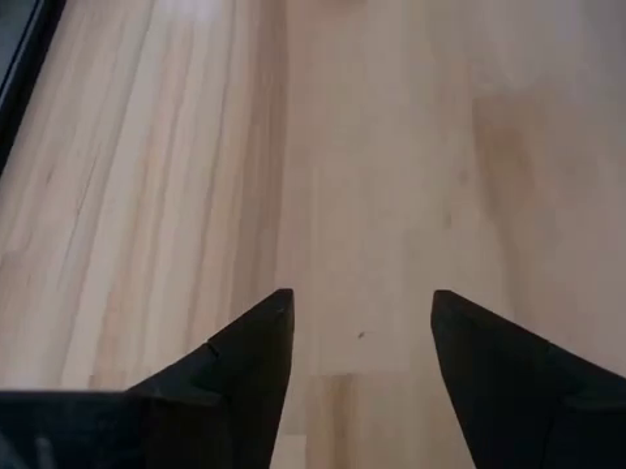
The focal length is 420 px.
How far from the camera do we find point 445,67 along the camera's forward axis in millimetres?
239

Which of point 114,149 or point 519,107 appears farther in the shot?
point 114,149

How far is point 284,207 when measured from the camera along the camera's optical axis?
24.2 cm

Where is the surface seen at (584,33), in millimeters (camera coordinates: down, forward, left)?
(-105, 213, -142)

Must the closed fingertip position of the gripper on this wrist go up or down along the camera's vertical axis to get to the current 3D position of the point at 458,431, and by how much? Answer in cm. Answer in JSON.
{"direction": "down", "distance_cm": 5.9}

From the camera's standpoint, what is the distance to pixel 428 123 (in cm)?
22.8

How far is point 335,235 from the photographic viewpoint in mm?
222

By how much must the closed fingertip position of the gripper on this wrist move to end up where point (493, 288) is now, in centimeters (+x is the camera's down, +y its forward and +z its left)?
(0.4, 7.2, -6.5)

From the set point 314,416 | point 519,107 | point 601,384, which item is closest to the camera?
point 601,384

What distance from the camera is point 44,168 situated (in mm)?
352

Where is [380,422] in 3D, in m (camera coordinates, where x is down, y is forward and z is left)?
(0.080, 0.177, -0.029)

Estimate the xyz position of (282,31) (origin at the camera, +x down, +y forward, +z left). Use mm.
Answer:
(-147, 307, 22)

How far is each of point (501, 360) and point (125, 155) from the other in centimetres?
31.1

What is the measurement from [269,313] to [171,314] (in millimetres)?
172

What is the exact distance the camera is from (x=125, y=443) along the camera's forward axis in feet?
0.116

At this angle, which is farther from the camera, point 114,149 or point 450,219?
point 114,149

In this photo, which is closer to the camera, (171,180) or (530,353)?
(530,353)

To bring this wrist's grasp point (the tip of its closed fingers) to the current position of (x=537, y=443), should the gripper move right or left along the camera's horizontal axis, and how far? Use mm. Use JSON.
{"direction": "right", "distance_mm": 20}

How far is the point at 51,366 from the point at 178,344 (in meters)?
0.093

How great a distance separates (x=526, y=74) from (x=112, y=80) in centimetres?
32.5

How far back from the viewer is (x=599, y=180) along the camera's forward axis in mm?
182

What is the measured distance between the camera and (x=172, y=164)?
294 mm

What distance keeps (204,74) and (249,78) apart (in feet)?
0.147

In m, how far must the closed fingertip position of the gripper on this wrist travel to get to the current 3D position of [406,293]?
0.092

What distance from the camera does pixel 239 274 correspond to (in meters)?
0.236

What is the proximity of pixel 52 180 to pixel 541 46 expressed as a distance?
0.355 metres

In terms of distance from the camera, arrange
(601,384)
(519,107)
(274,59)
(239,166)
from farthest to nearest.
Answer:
1. (274,59)
2. (239,166)
3. (519,107)
4. (601,384)
